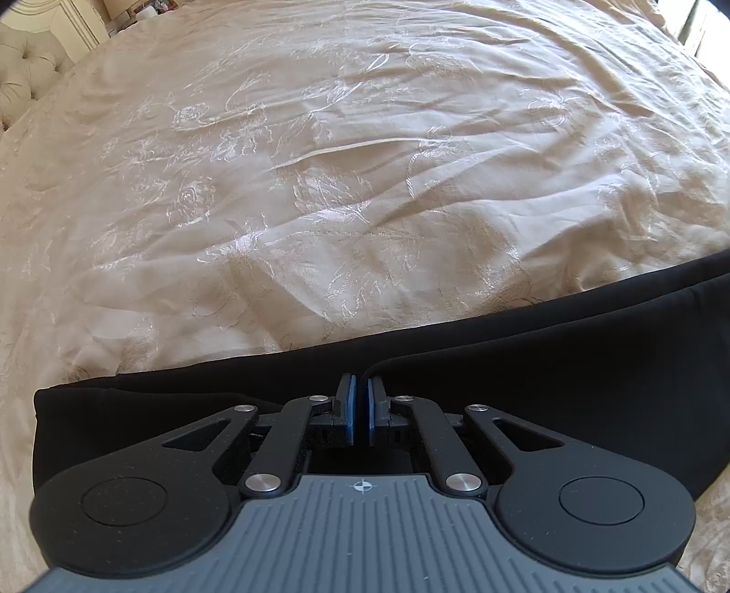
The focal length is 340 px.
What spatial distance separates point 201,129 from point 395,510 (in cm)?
37.3

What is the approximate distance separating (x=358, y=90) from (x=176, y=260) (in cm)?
21.7

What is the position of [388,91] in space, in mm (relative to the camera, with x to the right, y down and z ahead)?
(23, -189, 258)

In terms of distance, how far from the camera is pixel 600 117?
0.217 meters

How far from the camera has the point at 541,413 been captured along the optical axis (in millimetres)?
137

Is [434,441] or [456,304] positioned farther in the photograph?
[456,304]

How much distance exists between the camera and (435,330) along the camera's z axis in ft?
0.539

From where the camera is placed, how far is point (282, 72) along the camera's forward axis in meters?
0.315

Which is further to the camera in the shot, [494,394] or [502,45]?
[502,45]

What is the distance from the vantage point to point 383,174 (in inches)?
8.51

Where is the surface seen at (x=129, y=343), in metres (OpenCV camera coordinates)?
(-0.168, 0.030, 0.201)

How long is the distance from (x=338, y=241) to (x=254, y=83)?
0.271 metres

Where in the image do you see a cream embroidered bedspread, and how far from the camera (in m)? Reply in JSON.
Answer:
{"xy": [342, 183], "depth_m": 0.220}

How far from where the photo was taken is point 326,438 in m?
0.097

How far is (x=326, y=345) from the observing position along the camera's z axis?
0.165 m

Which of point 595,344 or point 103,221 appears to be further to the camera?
point 103,221

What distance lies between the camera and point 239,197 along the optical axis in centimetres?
23.2

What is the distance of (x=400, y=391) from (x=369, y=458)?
34mm

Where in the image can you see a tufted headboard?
(28, 78)
